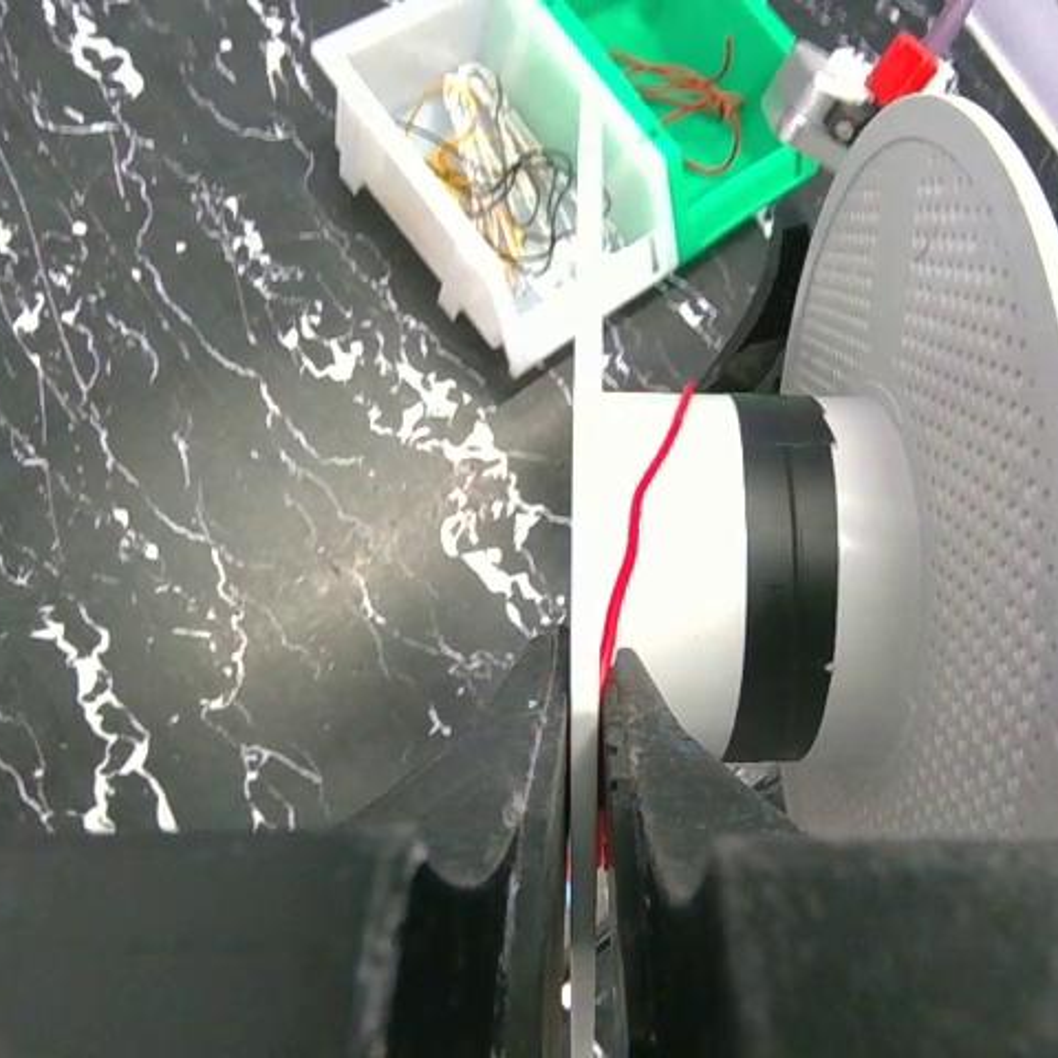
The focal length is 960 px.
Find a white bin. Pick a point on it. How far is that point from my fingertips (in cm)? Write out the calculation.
Where the fingertips would meet: at (584, 652), depth ≈ 14.9 cm
White bin: at (386, 56), depth ≈ 48.4 cm
Forward = object depth − fingertip depth = 48.4 − 14.9 = 33.5 cm
Right of the fingertips ≈ -10.7 cm
Down from the fingertips ≈ -26.4 cm
Distance = √(forward² + right² + down²) = √(33.5² + (-10.7)² + (-26.4)²) = 44.0 cm
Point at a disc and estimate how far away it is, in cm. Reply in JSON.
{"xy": [937, 320], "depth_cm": 16.6}
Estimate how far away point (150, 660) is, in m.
0.453
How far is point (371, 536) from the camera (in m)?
0.494
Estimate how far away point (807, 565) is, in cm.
17.6
